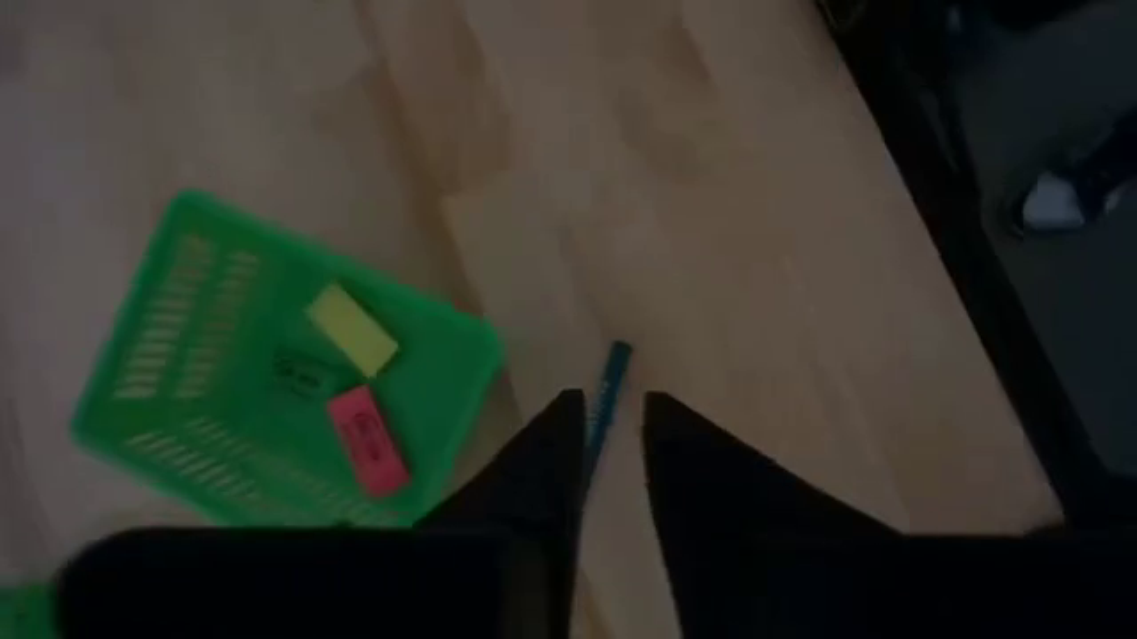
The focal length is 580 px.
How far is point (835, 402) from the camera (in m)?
0.26
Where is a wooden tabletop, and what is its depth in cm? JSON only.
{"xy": [747, 233], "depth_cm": 26.6}
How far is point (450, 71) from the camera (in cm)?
28.8
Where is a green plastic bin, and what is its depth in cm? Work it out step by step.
Position in the image: (180, 329)
Edge pixels: (118, 315), (453, 466)
Size in the image = √((453 − 118)² + (466 − 315)²) = 367 px
True size ≈ 15.3 cm
Depth = focal length × true size ÷ size in the image = 580 × 15.3 ÷ 367 = 24.2 cm
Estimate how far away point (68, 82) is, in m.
0.31
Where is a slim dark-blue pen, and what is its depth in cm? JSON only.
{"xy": [608, 394], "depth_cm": 26.7}
